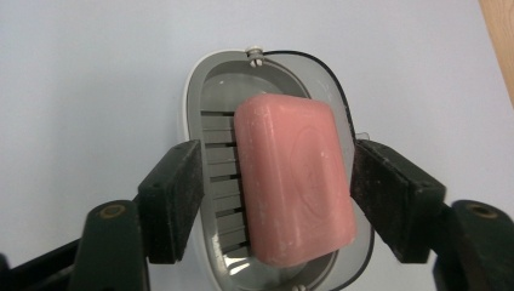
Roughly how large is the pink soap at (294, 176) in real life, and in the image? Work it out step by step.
True size ≈ 7.5 cm
Edges: (283, 95), (306, 259)
Apparent size = √((306 - 283)² + (259 - 95)²) = 166 px
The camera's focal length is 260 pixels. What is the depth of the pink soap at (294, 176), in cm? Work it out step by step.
Distance = focal length · true size / apparent size = 260 · 7.5 / 166 = 11.7 cm
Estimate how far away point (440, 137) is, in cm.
20.6
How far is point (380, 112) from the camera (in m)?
0.201
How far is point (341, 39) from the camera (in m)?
0.209
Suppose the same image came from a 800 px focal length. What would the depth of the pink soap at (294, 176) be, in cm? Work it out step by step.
Distance = focal length · true size / apparent size = 800 · 7.5 / 166 = 36.1 cm
